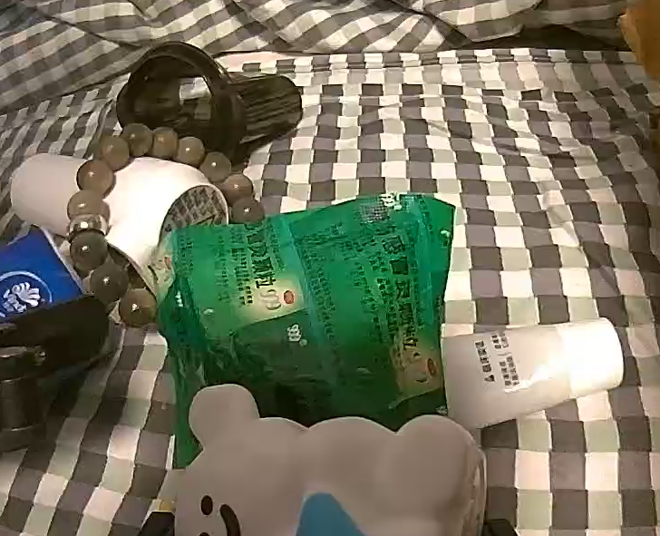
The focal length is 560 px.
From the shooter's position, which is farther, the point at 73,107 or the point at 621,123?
the point at 73,107

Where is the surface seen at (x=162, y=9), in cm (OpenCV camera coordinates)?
(-9.9, -16.2, 30.7)

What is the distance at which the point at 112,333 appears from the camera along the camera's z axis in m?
0.168

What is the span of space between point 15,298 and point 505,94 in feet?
0.719

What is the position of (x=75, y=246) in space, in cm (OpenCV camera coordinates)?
(-7.7, -0.9, 15.9)

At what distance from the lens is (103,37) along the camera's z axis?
31.1cm

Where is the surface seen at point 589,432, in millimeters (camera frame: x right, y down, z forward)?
(67, 40, 129)

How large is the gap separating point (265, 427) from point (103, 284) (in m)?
0.089

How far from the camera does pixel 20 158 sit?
279mm

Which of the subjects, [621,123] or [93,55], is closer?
[621,123]

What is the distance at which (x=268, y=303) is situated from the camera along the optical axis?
131 mm

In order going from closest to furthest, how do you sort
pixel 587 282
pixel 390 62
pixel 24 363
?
pixel 24 363
pixel 587 282
pixel 390 62

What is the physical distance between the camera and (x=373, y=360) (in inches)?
4.90

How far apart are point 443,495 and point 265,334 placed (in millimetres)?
60

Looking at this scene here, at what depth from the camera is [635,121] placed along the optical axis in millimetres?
214

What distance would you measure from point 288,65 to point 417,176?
0.124 metres

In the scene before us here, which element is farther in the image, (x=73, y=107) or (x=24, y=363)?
(x=73, y=107)

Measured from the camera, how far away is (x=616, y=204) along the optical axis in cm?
17.8

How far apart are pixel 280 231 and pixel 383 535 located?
0.281 ft

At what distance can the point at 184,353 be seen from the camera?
0.133m

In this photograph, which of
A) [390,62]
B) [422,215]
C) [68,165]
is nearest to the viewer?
[422,215]

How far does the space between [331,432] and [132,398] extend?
9.1 cm

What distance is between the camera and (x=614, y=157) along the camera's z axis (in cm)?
19.8
